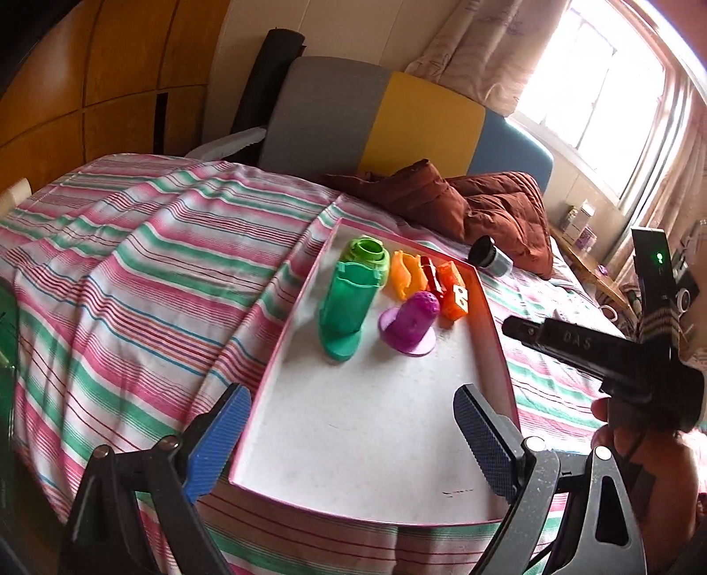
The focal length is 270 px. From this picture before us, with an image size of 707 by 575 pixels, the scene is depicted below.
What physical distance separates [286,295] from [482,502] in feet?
0.785

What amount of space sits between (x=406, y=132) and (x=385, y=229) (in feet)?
2.161

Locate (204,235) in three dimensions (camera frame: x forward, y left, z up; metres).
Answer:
(0.281, 0.174, 0.087)

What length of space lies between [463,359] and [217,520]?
24.3 cm

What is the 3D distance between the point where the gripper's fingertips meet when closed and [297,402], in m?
0.064

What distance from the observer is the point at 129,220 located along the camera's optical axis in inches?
10.28

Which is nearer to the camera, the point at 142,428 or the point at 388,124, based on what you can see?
the point at 142,428

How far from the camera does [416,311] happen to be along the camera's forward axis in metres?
0.223

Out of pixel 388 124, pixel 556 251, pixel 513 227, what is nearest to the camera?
pixel 513 227

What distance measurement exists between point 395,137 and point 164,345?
0.951m

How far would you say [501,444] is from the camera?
0.070 meters

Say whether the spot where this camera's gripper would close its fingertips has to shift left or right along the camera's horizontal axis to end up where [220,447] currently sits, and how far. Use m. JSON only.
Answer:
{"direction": "left", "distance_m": 0.044}

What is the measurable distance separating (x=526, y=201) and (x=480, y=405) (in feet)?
2.255

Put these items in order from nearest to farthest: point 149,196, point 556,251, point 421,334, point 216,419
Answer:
1. point 216,419
2. point 421,334
3. point 149,196
4. point 556,251

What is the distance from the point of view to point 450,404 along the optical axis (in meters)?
0.205

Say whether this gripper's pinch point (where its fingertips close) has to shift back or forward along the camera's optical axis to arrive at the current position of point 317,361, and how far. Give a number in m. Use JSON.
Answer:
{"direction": "forward", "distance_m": 0.072}

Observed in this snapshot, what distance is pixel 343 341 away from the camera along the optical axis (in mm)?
215

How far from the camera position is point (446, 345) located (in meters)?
0.253

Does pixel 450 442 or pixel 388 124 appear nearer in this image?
pixel 450 442

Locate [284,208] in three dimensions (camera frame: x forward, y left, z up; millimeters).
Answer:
(364, 96, 143)

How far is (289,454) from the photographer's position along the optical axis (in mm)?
147

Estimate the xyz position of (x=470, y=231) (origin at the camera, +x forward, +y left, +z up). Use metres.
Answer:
(0.443, -0.216, 0.139)

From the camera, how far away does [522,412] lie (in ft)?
0.731

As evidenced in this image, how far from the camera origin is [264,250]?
0.946 ft

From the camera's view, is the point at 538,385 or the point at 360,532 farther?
the point at 538,385

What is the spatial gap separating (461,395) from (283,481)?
0.370 feet

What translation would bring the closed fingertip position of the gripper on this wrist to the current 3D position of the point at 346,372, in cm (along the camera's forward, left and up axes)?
(7.3, 0.3, -1.4)
